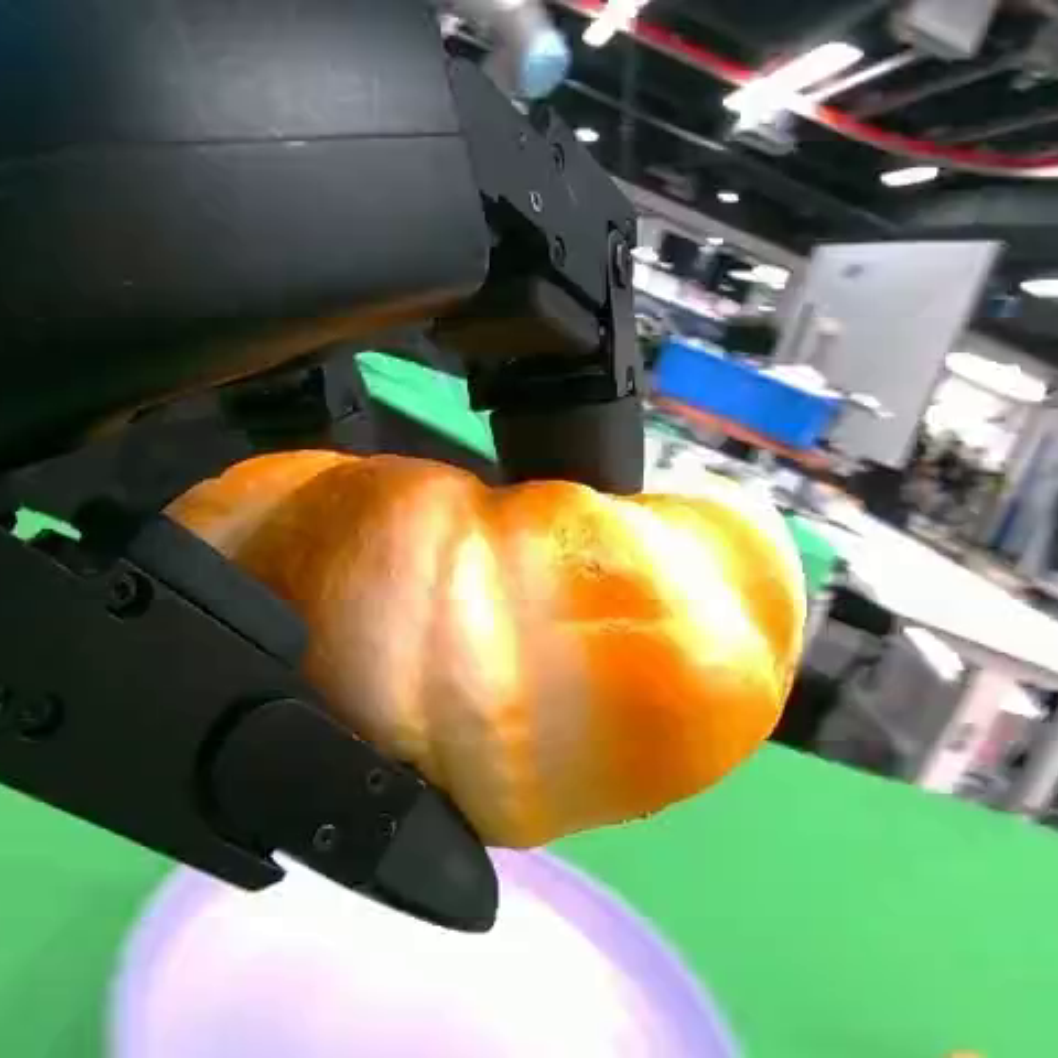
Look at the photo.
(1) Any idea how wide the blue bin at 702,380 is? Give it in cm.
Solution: 6.9 cm
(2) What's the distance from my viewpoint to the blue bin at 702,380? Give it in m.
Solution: 1.107 m
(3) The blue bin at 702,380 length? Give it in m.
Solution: 0.233 m
